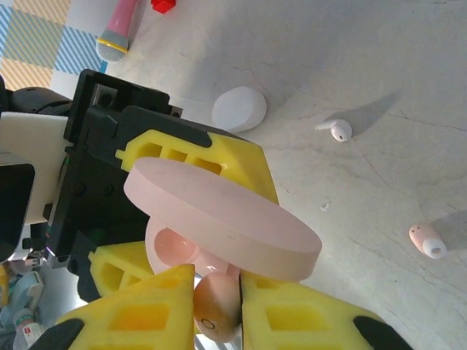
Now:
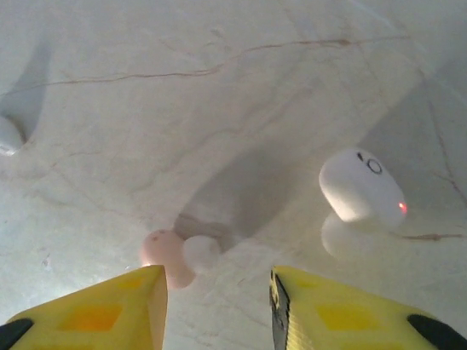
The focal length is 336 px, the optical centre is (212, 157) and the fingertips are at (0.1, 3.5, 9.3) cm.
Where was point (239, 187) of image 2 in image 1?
out of view
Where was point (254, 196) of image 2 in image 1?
out of view
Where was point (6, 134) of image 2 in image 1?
[346, 131]
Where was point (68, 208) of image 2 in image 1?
[362, 180]
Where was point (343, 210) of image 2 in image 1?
out of view
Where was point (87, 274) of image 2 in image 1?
[354, 222]
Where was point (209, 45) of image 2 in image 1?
out of view
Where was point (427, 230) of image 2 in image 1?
out of view
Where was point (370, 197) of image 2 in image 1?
out of view
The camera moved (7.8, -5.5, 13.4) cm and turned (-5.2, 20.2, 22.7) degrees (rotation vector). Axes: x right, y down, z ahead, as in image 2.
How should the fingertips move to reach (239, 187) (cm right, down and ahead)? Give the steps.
In image 1: out of view, so can't triangulate
Depth by eye ≈ 10.5 cm
Right of the camera = (x − centre x) × depth / focal length = (239 − 212) × 10.5 / 336 = 0.8 cm
Down from the camera = (y − centre y) × depth / focal length = (187 − 157) × 10.5 / 336 = 0.9 cm
Offset = (right, down, depth) − fingertips = (0.8, 0.9, 10.5) − (0.1, 3.5, 9.3) = (0.7, -2.6, 1.2) cm
If I closed now, would that point be between the fingertips? no
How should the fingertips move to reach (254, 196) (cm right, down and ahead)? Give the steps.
In image 1: out of view, so can't triangulate
Depth by eye ≈ 10.3 cm
Right of the camera = (x − centre x) × depth / focal length = (254 − 212) × 10.3 / 336 = 1.3 cm
Down from the camera = (y − centre y) × depth / focal length = (196 − 157) × 10.3 / 336 = 1.2 cm
Offset = (right, down, depth) − fingertips = (1.3, 1.2, 10.3) − (0.1, 3.5, 9.3) = (1.2, -2.3, 1.0) cm
If I closed now, would that point be between the fingertips? no
